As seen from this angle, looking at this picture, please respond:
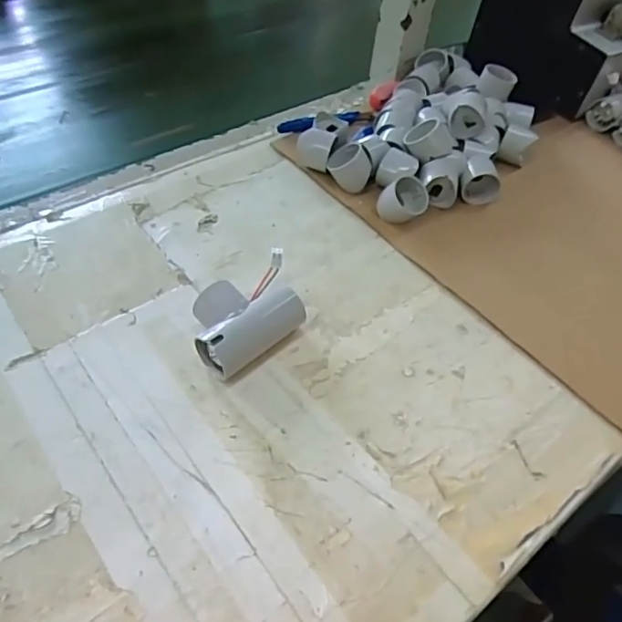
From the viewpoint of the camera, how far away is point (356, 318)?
42.1 cm

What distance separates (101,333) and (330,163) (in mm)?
248

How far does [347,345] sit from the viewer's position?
40.5 cm

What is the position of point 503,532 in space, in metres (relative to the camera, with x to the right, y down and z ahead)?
(0.116, 0.133, 0.332)

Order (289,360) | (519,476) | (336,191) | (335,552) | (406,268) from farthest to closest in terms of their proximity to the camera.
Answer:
(336,191) > (406,268) > (289,360) > (519,476) > (335,552)

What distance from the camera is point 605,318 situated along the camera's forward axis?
433 mm

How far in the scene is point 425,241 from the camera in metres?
0.477

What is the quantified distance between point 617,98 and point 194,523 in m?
0.609

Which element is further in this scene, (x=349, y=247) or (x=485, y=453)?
(x=349, y=247)

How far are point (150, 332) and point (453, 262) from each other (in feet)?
0.827

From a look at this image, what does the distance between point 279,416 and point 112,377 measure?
11.5 cm

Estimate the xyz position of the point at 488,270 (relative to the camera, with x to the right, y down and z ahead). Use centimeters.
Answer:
(14.9, -3.4, 46.3)

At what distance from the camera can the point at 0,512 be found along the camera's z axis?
0.310 meters

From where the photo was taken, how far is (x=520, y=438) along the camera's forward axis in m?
0.370

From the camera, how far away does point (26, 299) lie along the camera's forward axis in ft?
1.316

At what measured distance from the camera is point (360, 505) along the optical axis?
0.331 meters

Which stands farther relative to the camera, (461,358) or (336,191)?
(336,191)

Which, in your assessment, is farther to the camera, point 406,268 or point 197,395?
point 406,268

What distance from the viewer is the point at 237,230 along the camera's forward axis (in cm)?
46.4

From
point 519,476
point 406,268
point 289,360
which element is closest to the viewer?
point 519,476

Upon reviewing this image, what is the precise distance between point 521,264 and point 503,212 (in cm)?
6.3

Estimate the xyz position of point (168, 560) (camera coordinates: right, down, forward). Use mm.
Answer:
(-78, 137, 303)

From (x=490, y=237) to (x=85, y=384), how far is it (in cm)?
34.9
